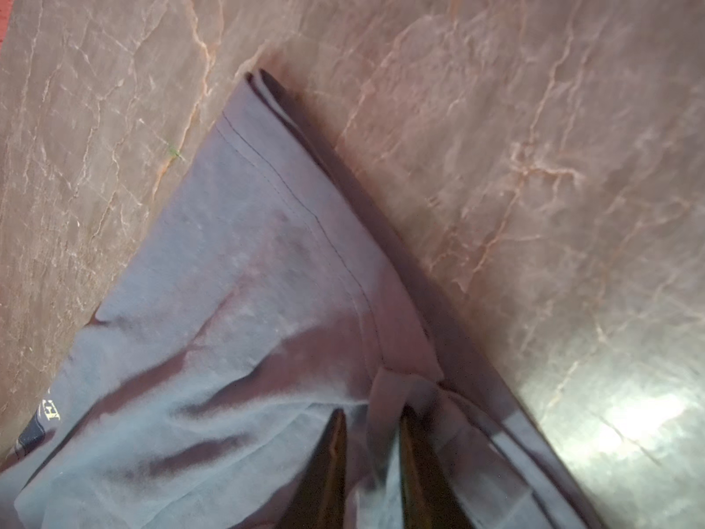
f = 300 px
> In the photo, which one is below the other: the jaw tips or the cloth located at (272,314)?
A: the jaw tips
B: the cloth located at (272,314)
A
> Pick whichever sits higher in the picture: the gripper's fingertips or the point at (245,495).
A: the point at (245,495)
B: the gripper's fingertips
B
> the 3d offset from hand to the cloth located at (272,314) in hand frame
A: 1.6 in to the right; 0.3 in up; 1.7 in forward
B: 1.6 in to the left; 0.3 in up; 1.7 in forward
B
